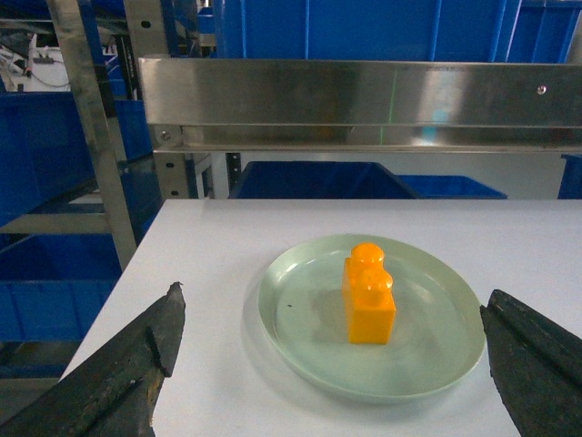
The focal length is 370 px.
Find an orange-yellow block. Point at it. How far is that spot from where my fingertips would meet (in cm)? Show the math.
Where the fingertips would meet: at (330, 310), depth: about 10.0 cm
Orange-yellow block: at (366, 287), depth: about 26.5 cm
Ahead = object depth - fingertip depth = 26.5 - 10.0 = 16.5 cm
Right of the fingertips: about 4.1 cm
Down from the fingertips: about 2.0 cm
Straight-line distance = sqrt(ahead^2 + right^2 + down^2) = sqrt(16.5^2 + 4.1^2 + 2.0^2) = 17.1 cm
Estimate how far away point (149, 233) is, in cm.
42.7
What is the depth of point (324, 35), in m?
0.381
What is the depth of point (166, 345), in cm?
9.1
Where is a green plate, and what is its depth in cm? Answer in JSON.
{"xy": [435, 346], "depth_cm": 28.4}
